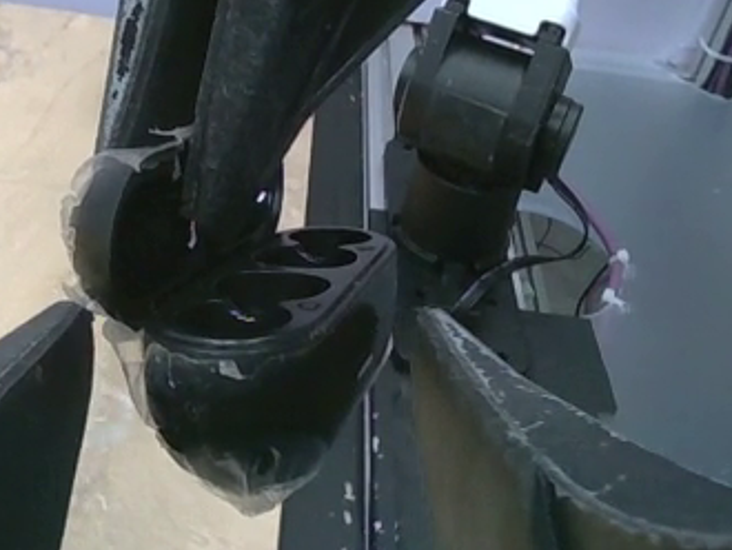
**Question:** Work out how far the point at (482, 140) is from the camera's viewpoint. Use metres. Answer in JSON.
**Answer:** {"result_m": 0.413}

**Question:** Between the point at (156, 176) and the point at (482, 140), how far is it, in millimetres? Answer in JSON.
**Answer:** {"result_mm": 315}

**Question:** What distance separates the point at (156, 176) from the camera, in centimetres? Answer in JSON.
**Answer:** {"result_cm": 11.3}

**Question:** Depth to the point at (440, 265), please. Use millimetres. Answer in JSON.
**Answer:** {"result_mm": 492}

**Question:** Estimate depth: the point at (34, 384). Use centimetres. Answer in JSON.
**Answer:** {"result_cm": 11.4}

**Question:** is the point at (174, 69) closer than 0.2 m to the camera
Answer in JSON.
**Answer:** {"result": true}

